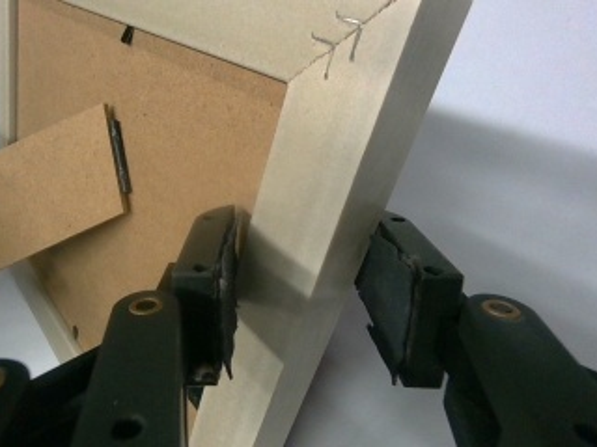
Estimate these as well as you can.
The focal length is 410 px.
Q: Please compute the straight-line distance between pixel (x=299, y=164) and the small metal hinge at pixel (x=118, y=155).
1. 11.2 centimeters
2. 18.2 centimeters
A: 1
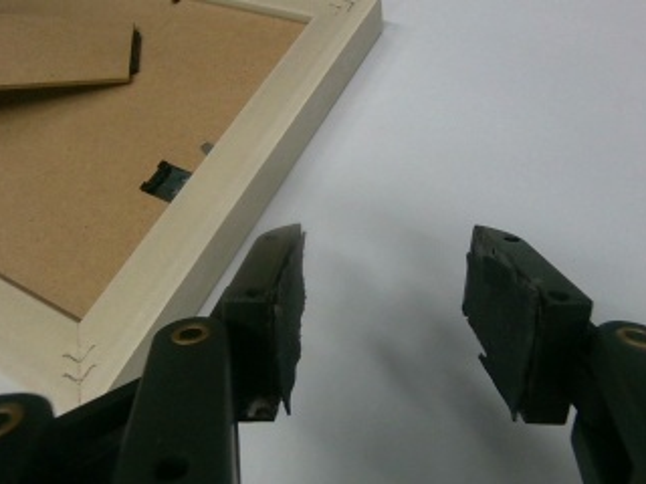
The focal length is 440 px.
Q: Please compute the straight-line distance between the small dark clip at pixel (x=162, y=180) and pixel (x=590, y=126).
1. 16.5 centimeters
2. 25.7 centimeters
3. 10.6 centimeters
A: 1
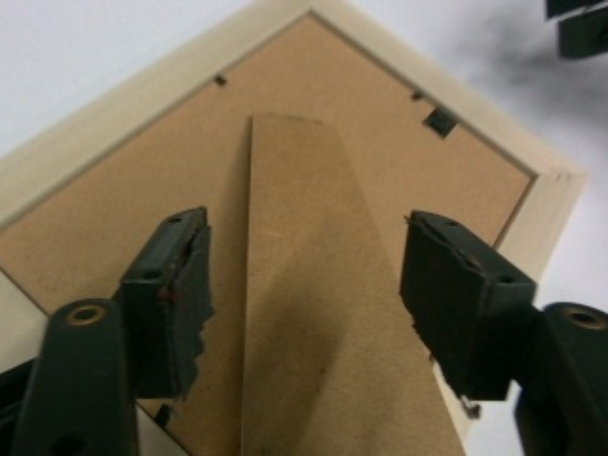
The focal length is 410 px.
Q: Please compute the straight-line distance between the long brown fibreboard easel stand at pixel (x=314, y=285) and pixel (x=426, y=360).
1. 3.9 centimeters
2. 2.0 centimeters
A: 1
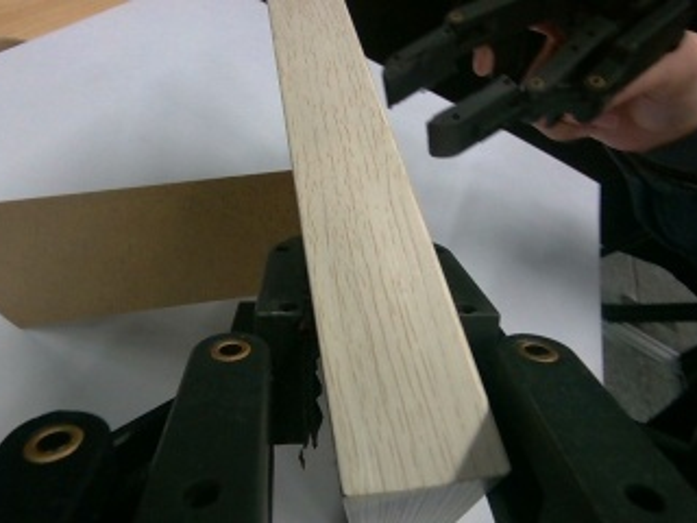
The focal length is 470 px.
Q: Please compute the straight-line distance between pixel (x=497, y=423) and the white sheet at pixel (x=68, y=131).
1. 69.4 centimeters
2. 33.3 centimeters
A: 2
